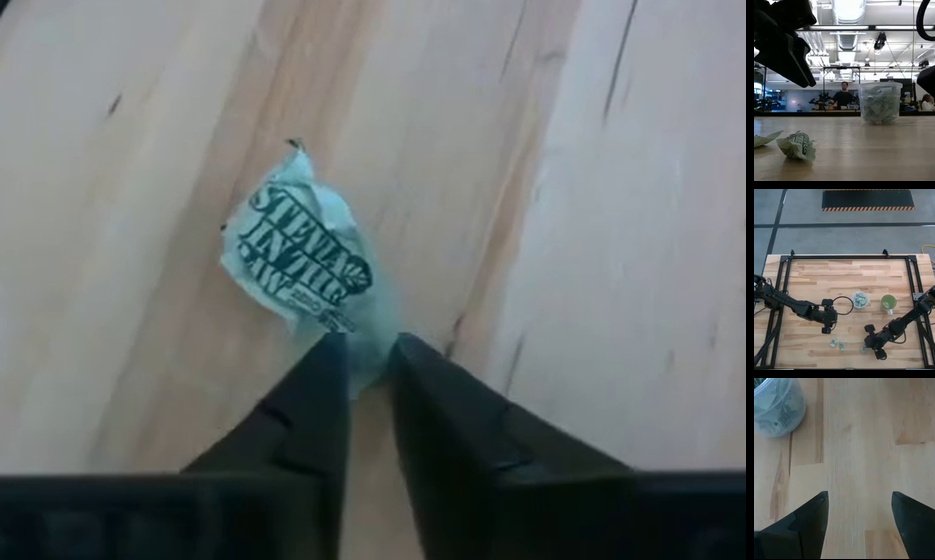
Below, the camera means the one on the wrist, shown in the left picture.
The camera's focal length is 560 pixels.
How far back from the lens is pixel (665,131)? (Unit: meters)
0.119 meters
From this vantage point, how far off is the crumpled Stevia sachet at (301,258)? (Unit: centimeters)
9.9 centimeters
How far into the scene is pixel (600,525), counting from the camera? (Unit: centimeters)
4.3 centimeters
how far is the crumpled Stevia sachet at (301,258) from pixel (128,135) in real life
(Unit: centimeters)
5.7 centimeters
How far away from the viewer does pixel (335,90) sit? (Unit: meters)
0.124 meters
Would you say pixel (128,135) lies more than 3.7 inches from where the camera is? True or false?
true
